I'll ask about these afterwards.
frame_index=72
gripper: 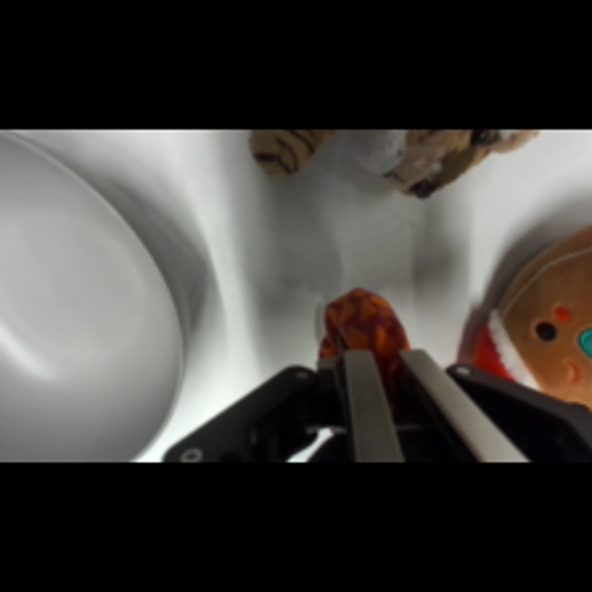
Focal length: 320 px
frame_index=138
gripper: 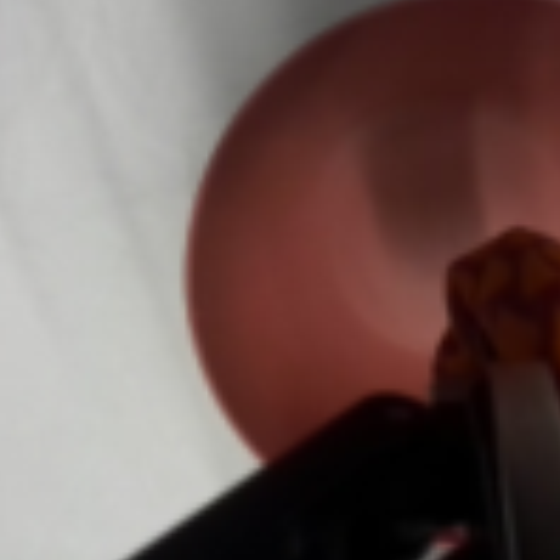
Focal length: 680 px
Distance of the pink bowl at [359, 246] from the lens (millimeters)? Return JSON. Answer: {"estimate_mm": 260}
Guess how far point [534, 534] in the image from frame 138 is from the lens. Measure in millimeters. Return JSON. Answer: {"estimate_mm": 73}
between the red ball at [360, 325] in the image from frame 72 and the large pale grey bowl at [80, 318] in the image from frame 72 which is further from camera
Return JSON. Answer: {"estimate": "large pale grey bowl"}
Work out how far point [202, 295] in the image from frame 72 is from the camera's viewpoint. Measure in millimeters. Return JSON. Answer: {"estimate_mm": 194}
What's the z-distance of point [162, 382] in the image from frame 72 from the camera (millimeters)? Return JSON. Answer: {"estimate_mm": 187}
